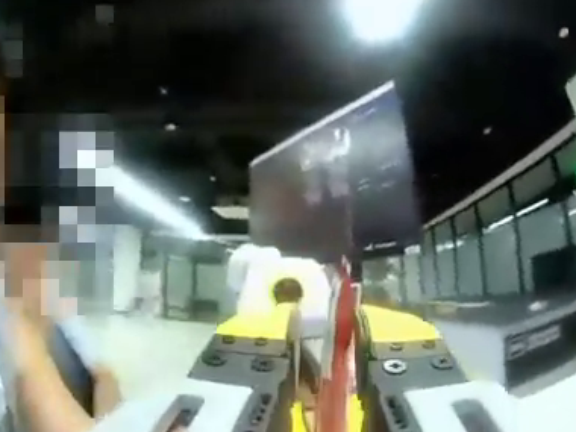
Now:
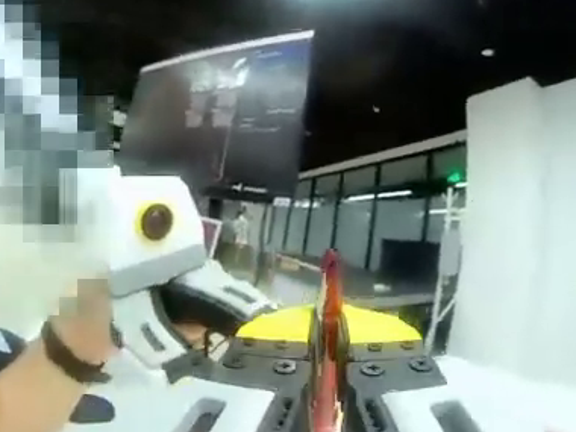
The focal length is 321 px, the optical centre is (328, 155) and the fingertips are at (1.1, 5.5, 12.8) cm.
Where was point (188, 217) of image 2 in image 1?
[317, 284]
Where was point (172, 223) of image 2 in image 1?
[302, 293]
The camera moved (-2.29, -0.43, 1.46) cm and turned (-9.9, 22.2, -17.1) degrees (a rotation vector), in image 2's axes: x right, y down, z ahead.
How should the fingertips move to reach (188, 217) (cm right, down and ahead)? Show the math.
In image 1: (317, 284)
Lens distortion: too large to triangulate
Estimated depth ≈ 18.1 cm
Right of the camera ≈ -8.5 cm
Down from the camera ≈ 3.8 cm
From the fingertips = (right, down, depth) − fingertips = (-8.5, 3.8, 18.1) − (1.1, 5.5, 12.8) = (-9.6, -1.7, 5.3) cm
Would closing now pinch that exact spot? no
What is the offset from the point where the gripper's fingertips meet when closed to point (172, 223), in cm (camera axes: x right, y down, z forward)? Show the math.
In image 1: (302, 293)
Lens distortion: too large to triangulate
Estimated depth ≈ 17.1 cm
Right of the camera ≈ -9.2 cm
Down from the camera ≈ 4.0 cm
From the fingertips = (right, down, depth) − fingertips = (-9.2, 4.0, 17.1) − (1.1, 5.5, 12.8) = (-10.3, -1.5, 4.3) cm
Would closing now pinch that exact spot? no
